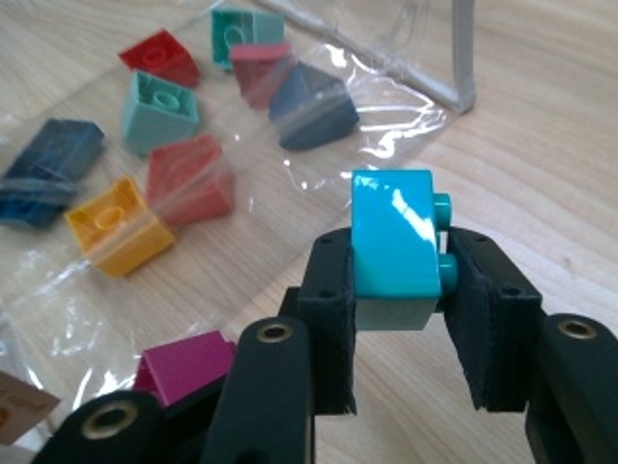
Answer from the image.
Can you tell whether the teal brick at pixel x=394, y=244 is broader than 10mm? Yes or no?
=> yes
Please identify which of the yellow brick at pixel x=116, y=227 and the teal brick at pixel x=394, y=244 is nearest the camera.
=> teal brick
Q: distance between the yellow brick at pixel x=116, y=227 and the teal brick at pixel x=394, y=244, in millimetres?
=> 144
